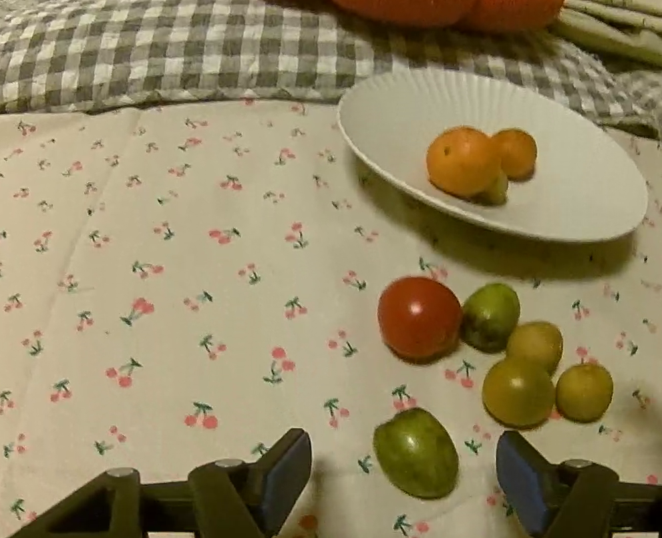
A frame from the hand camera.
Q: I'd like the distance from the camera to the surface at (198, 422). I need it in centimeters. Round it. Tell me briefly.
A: That's 19 centimetres.
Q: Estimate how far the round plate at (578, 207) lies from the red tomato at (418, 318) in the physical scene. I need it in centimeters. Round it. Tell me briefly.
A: approx 16 centimetres
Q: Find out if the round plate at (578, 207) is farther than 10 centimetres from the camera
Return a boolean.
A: True
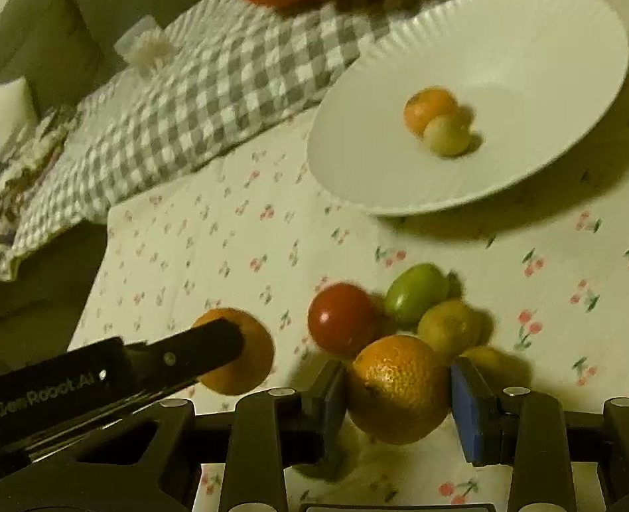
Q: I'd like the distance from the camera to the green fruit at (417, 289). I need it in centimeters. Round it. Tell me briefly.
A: That's 23 centimetres.
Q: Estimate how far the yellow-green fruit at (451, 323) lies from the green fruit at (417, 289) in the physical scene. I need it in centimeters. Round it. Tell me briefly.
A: approx 3 centimetres
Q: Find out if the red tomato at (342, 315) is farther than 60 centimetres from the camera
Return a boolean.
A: False
